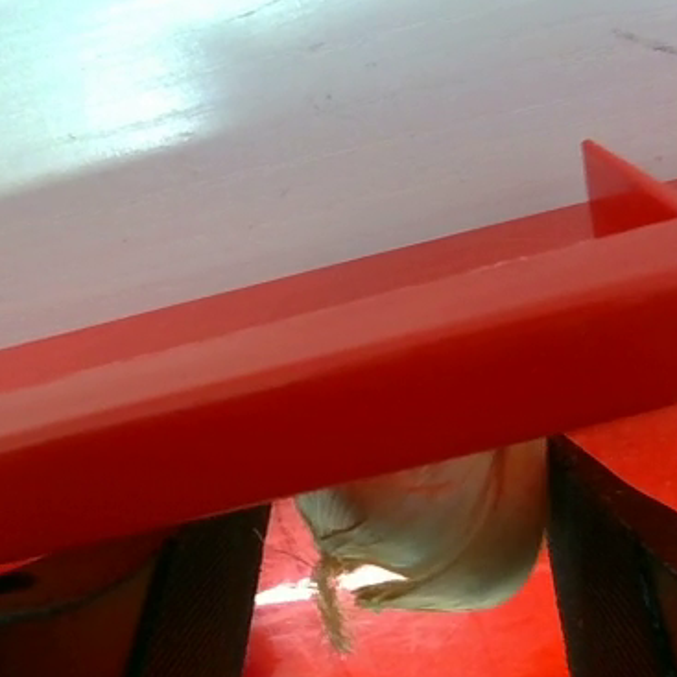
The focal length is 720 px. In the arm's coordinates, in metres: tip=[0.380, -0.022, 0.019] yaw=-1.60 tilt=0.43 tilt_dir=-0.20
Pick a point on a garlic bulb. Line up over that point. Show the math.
Garlic bulb: pixel (425, 534)
Where the gripper would land: (399, 438)
Offset right in the image ≈ 0.002 m
Offset up in the image ≈ 0.003 m
Image right, in the arm's axes = (cos(yaw), sin(yaw)) = (cos(-1.60), sin(-1.60)) = (-0.029, -1.000)
Image up, in the arm's axes = (-sin(yaw), cos(yaw)) = (1.000, -0.029)
Move = offset right × image right + offset up × image up = 0.002 × (-0.029, -1.000) + 0.003 × (1.000, -0.029) = (0.003, -0.002) m
New position = tip + move = (0.380, -0.022) + (0.003, -0.002) = (0.383, -0.024) m
Distance to move = √(0.003² + (-0.002)²) = 0.004 m
Lined up to begin with (within 0.02 m)? 0.004 < 0.02, so yes
